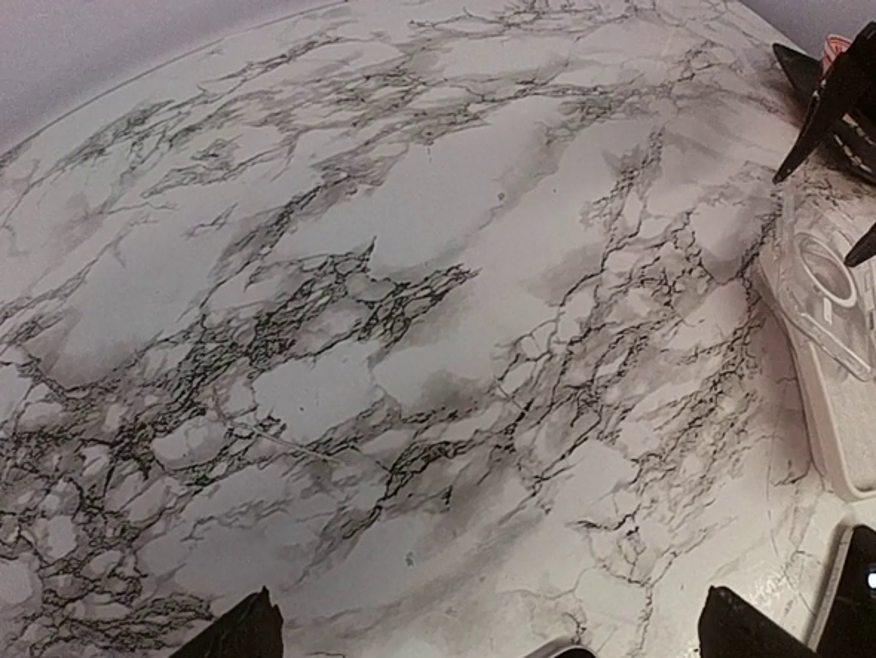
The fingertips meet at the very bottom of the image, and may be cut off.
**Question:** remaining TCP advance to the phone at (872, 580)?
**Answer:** 72mm.

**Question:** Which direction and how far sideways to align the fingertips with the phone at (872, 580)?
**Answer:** 212mm right.

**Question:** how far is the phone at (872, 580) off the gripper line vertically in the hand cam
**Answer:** 103mm down.

